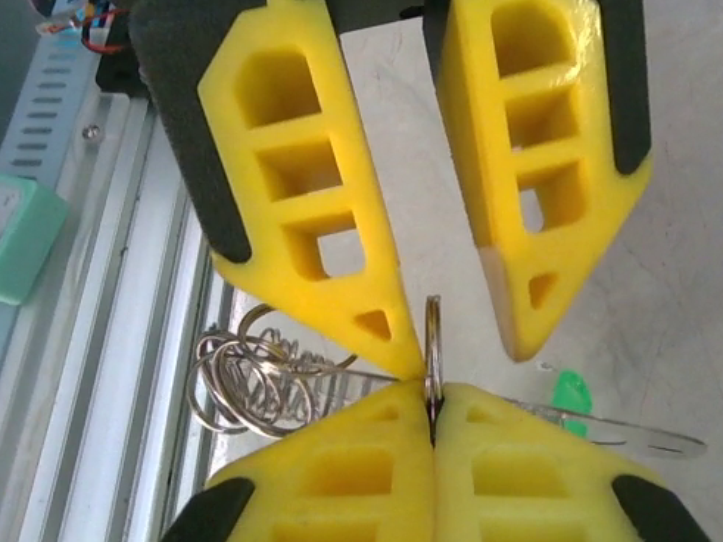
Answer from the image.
Query: Lateral offset, tool tip to the small teal clock at pixel 12,218? Use mm.
Result: left by 209
Query: How far must the jaws travel forward to reach the level of the small teal clock at pixel 12,218? Use mm. Digits only.
Result: 186
